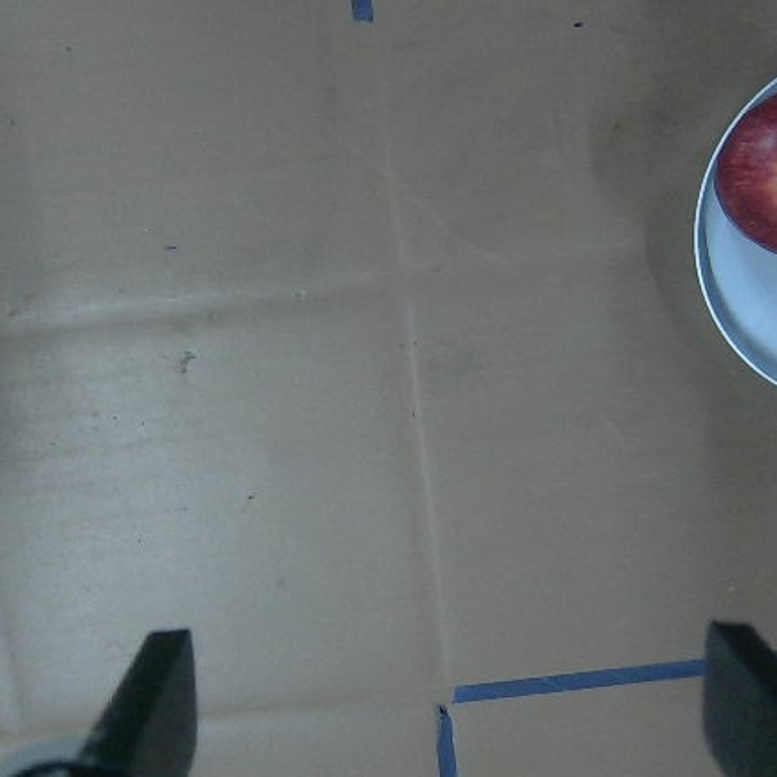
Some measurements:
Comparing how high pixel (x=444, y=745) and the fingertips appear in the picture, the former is lower.
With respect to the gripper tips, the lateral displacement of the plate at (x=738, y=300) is 0.174 metres to the right.
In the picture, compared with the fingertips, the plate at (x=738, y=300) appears higher.
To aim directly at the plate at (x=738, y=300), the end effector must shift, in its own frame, up.
